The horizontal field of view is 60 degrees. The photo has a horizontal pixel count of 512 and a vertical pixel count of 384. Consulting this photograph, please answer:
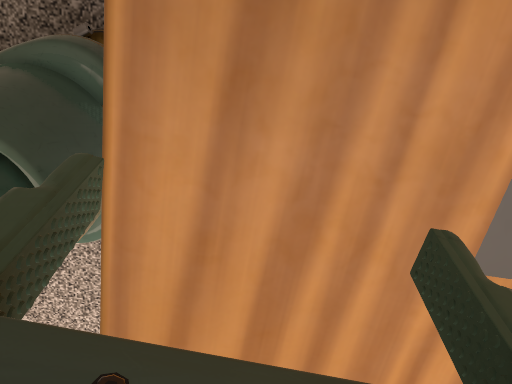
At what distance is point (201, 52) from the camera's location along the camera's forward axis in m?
0.272

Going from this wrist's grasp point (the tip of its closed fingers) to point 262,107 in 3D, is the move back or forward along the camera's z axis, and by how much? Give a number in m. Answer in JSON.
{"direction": "forward", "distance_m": 0.134}

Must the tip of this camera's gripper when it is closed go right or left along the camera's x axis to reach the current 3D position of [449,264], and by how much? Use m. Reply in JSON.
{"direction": "right", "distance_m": 0.056}

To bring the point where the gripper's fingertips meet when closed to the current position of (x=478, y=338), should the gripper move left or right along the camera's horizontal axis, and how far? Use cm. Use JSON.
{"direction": "right", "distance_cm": 5.4}

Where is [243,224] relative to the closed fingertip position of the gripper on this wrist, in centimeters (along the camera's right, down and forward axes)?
(-1.2, 1.5, 17.3)

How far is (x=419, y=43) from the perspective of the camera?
0.268m

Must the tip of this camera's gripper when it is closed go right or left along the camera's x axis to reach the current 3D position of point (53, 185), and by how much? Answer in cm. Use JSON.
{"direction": "left", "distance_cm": 5.8}

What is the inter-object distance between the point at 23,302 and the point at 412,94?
252 mm

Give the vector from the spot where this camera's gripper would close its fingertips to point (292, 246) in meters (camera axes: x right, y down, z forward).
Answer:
(0.024, 0.032, 0.181)

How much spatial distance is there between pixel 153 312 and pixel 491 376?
29.8 cm

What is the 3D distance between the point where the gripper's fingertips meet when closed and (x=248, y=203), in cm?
16.6

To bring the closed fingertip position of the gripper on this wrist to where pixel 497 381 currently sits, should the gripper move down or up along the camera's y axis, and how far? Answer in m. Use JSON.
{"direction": "down", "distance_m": 0.035}

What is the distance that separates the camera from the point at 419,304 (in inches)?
14.05

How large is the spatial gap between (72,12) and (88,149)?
464 millimetres

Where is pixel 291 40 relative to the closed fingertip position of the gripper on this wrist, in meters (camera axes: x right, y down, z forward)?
(0.018, -0.100, 0.116)

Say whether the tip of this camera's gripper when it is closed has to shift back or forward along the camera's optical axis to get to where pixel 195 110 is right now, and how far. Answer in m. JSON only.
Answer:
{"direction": "forward", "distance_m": 0.136}

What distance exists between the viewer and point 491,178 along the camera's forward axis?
0.307m

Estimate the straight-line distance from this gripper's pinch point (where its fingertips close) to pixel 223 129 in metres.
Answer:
0.152

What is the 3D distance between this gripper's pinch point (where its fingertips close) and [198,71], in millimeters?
155

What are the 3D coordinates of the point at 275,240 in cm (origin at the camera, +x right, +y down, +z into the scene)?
(1.5, 3.6, 33.1)
